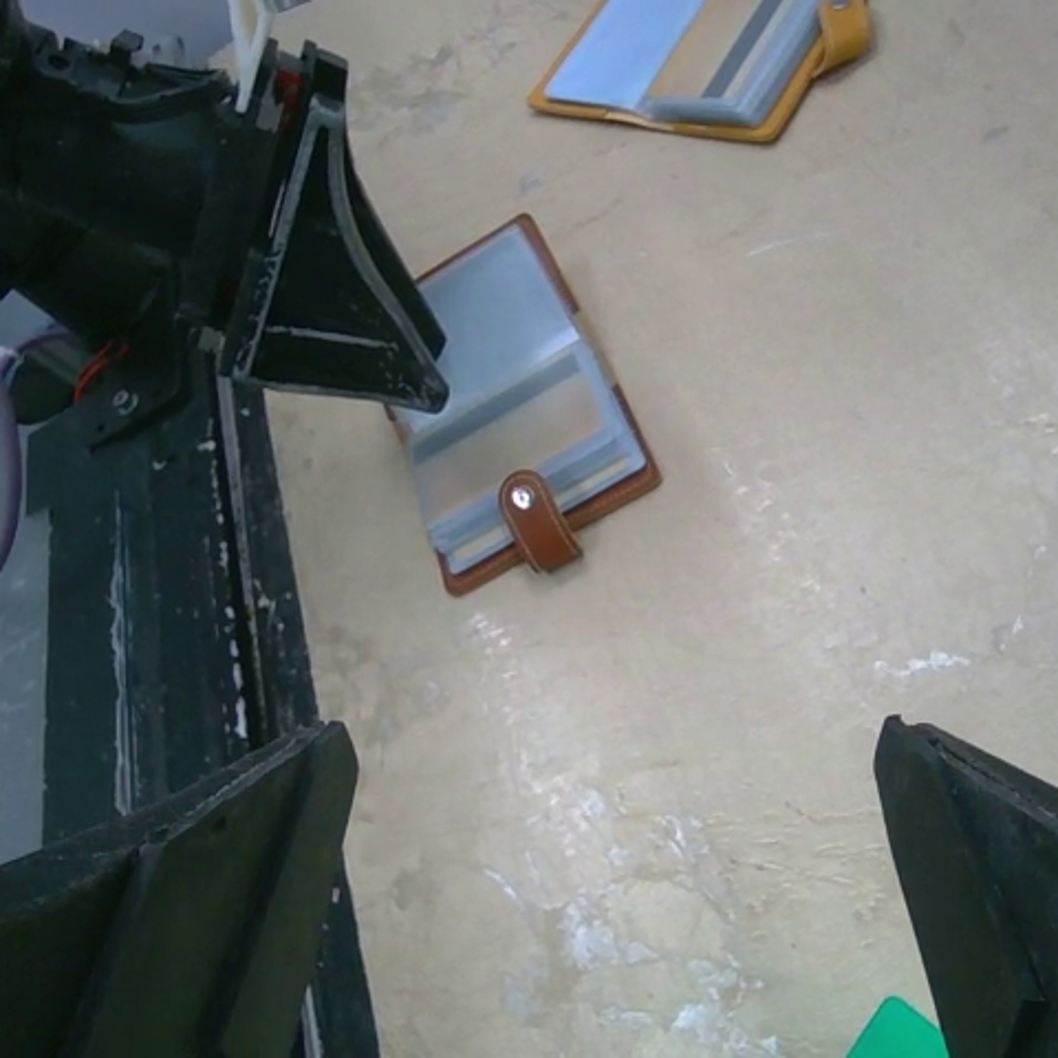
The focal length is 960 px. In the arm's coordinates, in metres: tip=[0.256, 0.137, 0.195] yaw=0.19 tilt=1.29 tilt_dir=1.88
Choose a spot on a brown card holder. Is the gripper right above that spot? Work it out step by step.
Brown card holder: at (543, 527)
Spot straight below the gripper: (840, 937)
Error right in the image ≈ -0.093 m
Error up in the image ≈ 0.152 m
Image right, in the arm's axes = (cos(yaw), sin(yaw)) = (cos(0.19), sin(0.19)) = (0.982, 0.189)
Image up, in the arm's axes = (-sin(yaw), cos(yaw)) = (-0.189, 0.982)
Move = error right * image right + error up * image up = -0.093 * (0.982, 0.189) + 0.152 * (-0.189, 0.982) = (-0.120, 0.132) m
Goal = tip + move = (0.256, 0.137) + (-0.120, 0.132) = (0.136, 0.269) m
Length of the move = sqrt((-0.120)^2 + 0.132^2) = 0.178 m
Lined up (within 0.02 m)? 0.178 >= 0.02, so no
